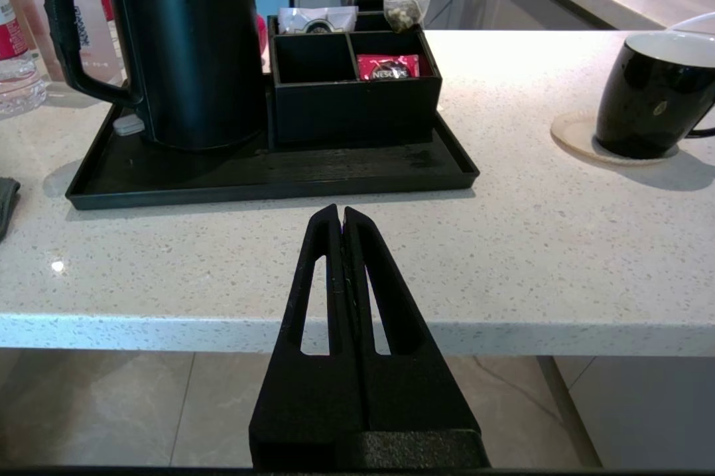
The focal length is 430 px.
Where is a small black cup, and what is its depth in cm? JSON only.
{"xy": [649, 93], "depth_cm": 37.6}
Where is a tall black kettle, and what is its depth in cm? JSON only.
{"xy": [190, 73], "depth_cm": 38.4}
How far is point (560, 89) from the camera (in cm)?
51.2
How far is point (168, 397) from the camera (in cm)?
116.0
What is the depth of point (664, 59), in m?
0.36
